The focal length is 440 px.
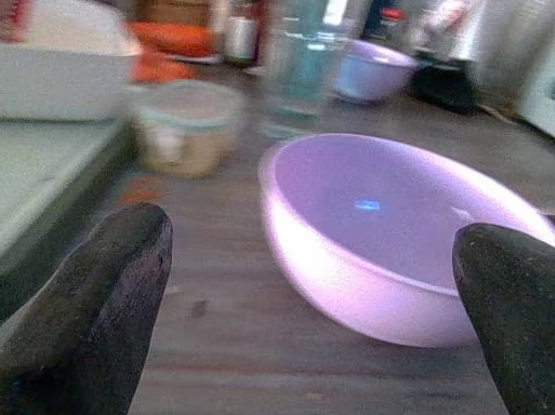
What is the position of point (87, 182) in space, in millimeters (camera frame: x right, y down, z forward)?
(-106, -14, 244)

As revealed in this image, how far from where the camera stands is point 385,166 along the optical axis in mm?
267

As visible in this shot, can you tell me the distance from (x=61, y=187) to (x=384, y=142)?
187 mm

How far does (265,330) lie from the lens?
205mm

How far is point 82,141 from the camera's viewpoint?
283 mm

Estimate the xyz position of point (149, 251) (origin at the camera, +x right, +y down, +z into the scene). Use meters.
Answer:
(-0.024, 0.008, 0.084)

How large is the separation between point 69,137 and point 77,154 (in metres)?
0.02

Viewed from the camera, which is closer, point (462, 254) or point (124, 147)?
point (462, 254)

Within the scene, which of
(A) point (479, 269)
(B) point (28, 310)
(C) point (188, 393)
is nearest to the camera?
(B) point (28, 310)

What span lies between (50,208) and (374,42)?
0.54 m

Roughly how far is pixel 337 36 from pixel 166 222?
311mm

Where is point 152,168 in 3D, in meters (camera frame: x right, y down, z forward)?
(-0.089, -0.028, 0.312)

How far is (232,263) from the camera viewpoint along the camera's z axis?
0.24m

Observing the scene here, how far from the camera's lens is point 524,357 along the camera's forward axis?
0.07 meters

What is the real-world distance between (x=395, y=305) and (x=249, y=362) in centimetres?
6.8

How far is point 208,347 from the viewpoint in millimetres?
190

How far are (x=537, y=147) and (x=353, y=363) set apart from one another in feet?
1.63

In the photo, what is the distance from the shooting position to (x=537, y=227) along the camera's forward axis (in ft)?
0.70

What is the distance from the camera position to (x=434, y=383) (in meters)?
0.20

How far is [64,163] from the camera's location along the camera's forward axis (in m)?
0.26

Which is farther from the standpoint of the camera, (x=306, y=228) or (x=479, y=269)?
(x=306, y=228)

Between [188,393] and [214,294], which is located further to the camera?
[214,294]

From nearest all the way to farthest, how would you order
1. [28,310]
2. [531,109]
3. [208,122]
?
[28,310]
[208,122]
[531,109]
